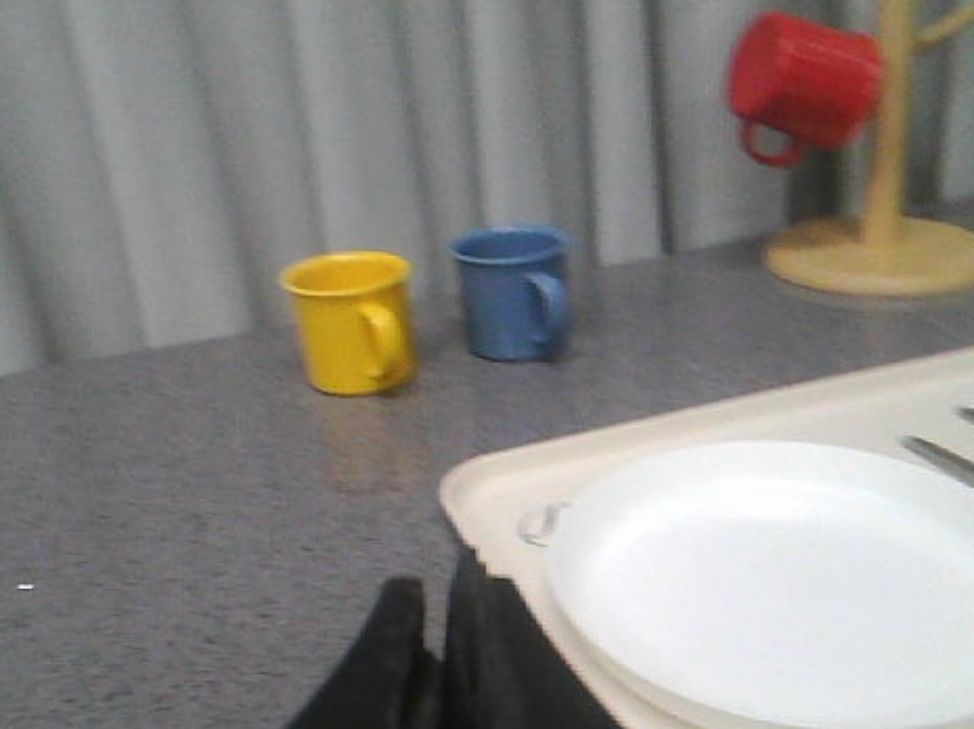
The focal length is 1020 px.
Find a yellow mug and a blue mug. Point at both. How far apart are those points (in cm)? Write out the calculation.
Yellow mug: at (357, 342), depth ≈ 59.5 cm
Blue mug: at (510, 264), depth ≈ 60.7 cm
Difference in the image plane ≈ 10.1 cm
Depth difference = 60.7 − 59.5 = 1.2 cm
Straight-line distance = √(difference in the image plane² + depth difference²) = √(10.1² + 1.2²) = 10.2 cm
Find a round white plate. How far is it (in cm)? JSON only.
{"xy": [799, 598], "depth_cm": 39.5}
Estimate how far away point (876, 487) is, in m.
0.448
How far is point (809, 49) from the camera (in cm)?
64.6
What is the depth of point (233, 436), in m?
0.581
